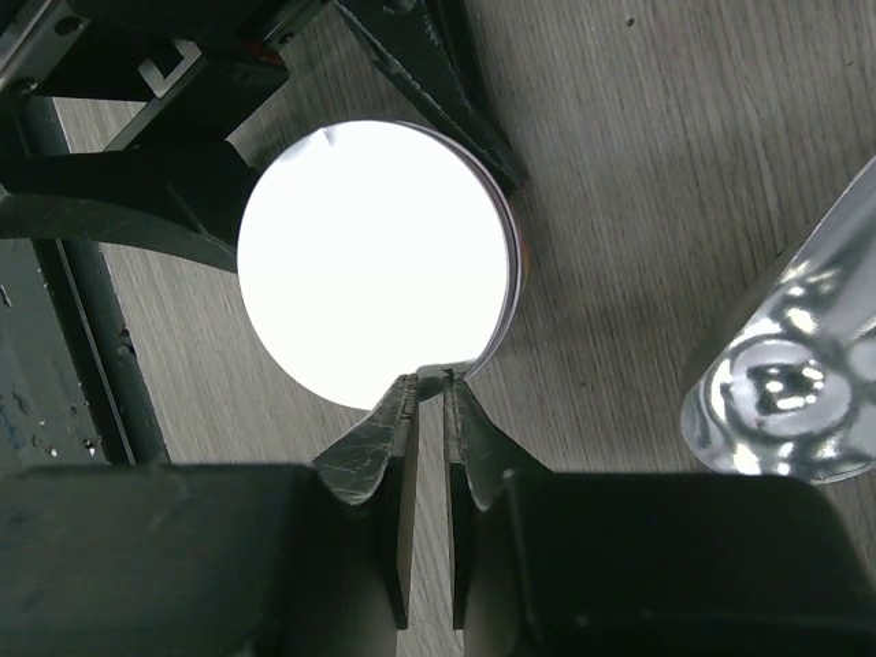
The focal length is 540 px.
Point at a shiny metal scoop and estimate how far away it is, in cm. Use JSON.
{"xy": [780, 400], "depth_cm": 15.4}
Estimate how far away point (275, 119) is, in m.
0.22
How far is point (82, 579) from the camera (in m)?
0.03
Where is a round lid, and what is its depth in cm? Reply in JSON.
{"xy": [372, 249], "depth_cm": 14.5}
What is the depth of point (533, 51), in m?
0.18
